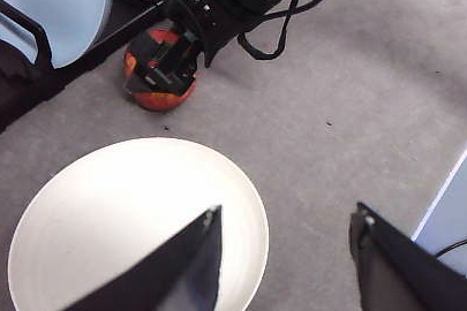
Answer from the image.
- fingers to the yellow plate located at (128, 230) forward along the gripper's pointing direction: 28.1 centimeters
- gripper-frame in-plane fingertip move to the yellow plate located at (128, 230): left: 13.7 centimeters / down: 17.8 centimeters
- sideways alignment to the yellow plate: left: 13.7 centimeters
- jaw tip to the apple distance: 41.9 centimeters
